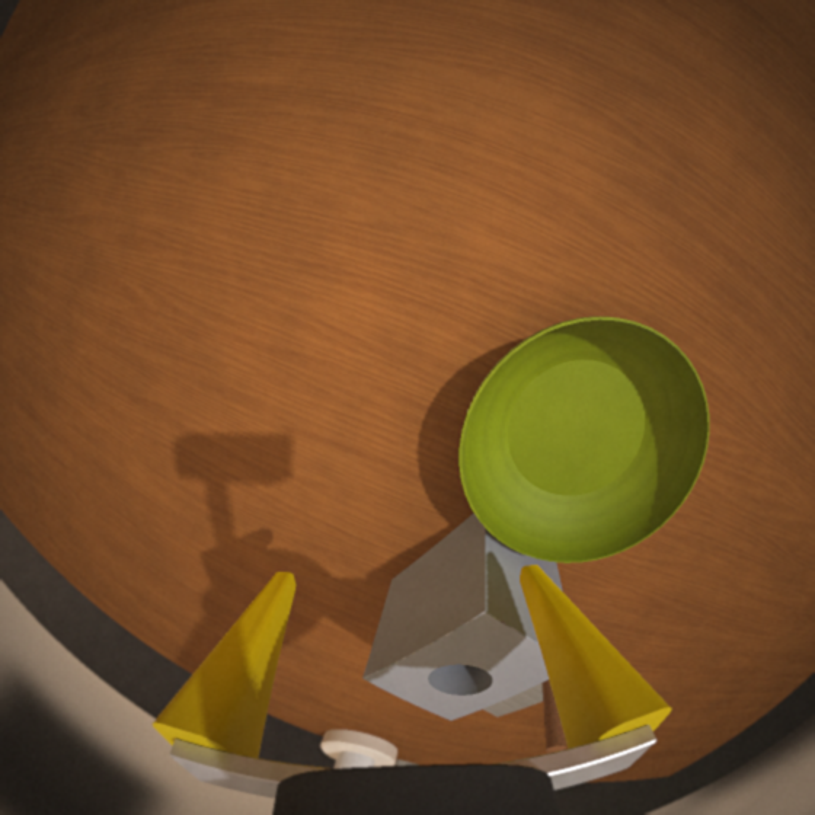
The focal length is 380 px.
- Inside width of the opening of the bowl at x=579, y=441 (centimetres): 11
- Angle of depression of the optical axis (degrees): 69
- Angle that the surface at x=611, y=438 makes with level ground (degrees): 0
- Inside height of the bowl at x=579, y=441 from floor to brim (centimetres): 3
